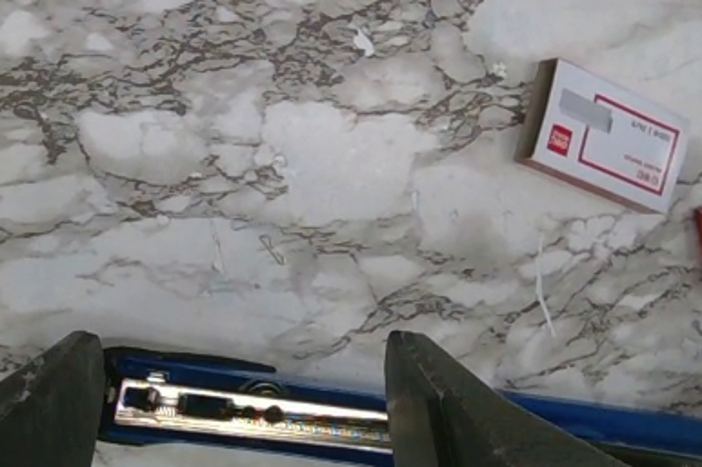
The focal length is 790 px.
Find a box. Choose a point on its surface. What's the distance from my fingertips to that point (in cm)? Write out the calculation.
Where the fingertips would meet: pixel (247, 348), depth: about 14.9 cm
Box: pixel (602, 139), depth: about 29.4 cm
Ahead = object depth - fingertip depth = 29.4 - 14.9 = 14.5 cm
Right of the fingertips: about 12.6 cm
Down from the fingertips: about -6.0 cm
Total distance = sqrt(ahead^2 + right^2 + down^2) = sqrt(14.5^2 + 12.6^2 + (-6.0)^2) = 20.1 cm
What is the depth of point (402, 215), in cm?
27.8
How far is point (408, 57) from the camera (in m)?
0.28
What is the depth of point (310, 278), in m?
0.27
